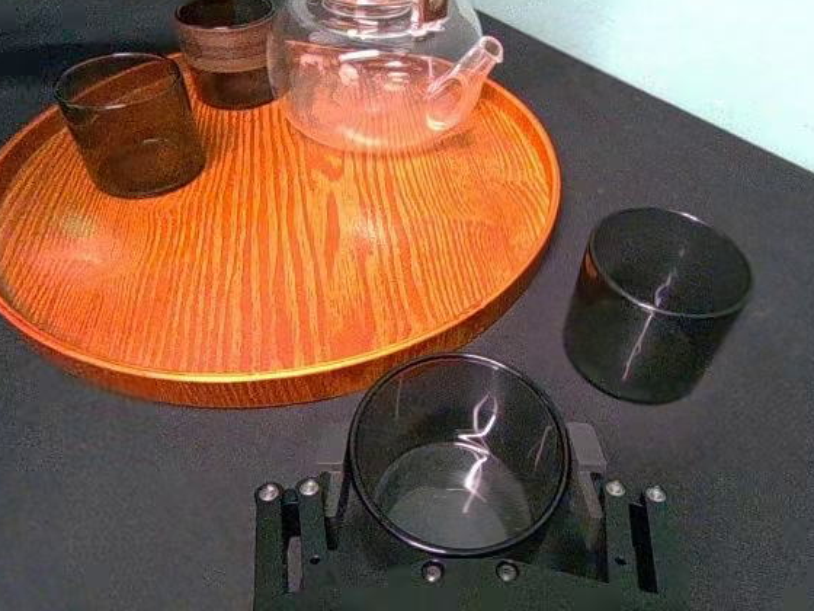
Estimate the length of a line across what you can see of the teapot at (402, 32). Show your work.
Real span ≈ 12.9 cm
Opposite edges: (272, 32), (481, 32)
Apparent span = 481 − 272 = 209 px
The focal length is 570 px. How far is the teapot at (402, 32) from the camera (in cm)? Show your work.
Depth = focal length × real span / apparent span = 570 × 12.9 / 209 = 35.2 cm
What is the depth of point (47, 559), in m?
0.19
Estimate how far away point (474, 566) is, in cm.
12.3
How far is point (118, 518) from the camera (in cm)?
20.5
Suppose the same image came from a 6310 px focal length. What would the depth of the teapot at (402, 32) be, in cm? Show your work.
Depth = focal length × real span / apparent span = 6310 × 12.9 / 209 = 389.5 cm
